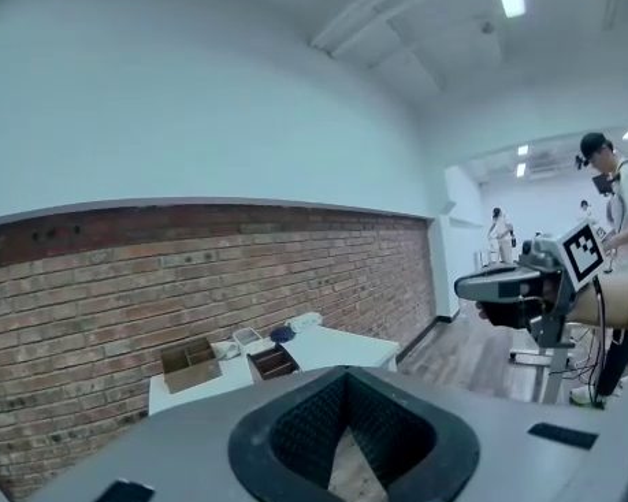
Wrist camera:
hey which is further back, the surface at (318, 96) or the surface at (413, 86)
Tell me briefly.
the surface at (413, 86)

How far away does the surface at (433, 315) sit from the point where this was shot? Tell me briefly.
I'd estimate 2.25 m.

In terms of distance to the camera, which is greater: the surface at (365, 196) or the surface at (409, 271)? Tell me briefly.
It's the surface at (409, 271).

Depth reading at the surface at (456, 115)? Tell me briefly.
It's 1.95 m away.

What's the camera depth reading for the surface at (179, 311)? Tell me briefly.
Around 0.77 m.

How far does the surface at (409, 271) sit from the surface at (433, 315)? Tell me briefly.
~0.83 m

From the surface at (179, 311), how far is the surface at (456, 115)? Tell me briefly.
It's about 3.20 m.

